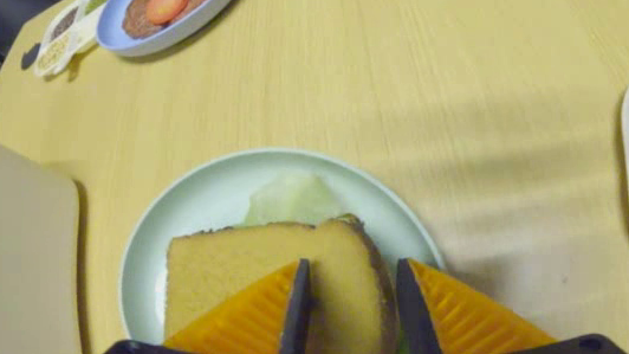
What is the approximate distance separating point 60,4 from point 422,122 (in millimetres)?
693

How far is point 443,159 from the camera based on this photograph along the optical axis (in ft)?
0.721

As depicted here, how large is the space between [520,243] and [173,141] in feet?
0.851

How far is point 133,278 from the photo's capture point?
0.730 feet

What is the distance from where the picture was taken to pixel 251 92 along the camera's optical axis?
288mm

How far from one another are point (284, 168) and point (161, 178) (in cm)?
11.1

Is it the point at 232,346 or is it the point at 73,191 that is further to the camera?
the point at 73,191

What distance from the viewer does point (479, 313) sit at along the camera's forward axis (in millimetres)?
107

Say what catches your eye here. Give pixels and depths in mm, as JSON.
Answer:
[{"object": "leafy greens", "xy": [297, 201], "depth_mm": 220}, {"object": "pale green plate", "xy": [153, 248], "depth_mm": 240}, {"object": "counter", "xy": [486, 57], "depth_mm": 238}]

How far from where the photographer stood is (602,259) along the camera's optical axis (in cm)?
16.3

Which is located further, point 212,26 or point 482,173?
point 212,26

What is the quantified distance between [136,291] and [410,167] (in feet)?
0.655

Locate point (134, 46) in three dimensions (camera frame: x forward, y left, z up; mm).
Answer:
(320, 180, 133)

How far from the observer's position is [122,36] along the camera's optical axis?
0.366 meters

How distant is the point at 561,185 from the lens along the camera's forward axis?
0.620 ft

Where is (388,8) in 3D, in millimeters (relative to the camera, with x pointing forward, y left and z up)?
(284, -61, 159)

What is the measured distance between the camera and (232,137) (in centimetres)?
27.5

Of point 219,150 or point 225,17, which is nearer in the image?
point 219,150
